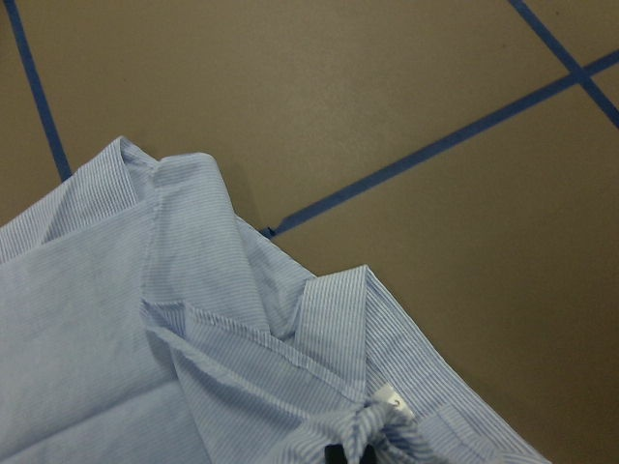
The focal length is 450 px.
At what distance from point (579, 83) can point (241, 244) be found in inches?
11.24

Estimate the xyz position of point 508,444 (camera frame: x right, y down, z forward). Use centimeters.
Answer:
(11.7, 12.6, 26.4)

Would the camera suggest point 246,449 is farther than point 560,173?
No

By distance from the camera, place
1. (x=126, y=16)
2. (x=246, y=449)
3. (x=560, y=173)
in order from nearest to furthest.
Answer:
(x=246, y=449)
(x=560, y=173)
(x=126, y=16)

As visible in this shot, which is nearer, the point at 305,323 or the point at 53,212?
the point at 305,323

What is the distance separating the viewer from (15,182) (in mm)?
362

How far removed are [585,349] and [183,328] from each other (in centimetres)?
25.8

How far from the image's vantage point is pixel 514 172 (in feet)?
1.07

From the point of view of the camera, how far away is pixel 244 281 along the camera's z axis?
0.30 m

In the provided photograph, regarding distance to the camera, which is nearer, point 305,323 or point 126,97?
point 305,323

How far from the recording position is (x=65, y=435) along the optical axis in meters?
0.28

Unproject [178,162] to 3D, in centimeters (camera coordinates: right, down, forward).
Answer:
(-10.2, -5.2, 34.5)

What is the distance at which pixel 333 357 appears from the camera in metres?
0.29

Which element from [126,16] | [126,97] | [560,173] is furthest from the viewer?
[126,16]

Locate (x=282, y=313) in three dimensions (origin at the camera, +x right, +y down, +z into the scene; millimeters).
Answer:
(-19, 56, 300)

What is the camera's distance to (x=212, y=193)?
12.98 inches

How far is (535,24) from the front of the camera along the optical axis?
365 millimetres

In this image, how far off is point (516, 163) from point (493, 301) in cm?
10.5

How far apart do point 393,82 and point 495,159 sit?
0.10 metres

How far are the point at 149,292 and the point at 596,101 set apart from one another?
355 millimetres

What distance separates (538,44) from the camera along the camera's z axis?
0.36 meters

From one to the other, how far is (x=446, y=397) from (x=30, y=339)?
0.28 meters

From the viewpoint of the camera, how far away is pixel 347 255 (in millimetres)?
318
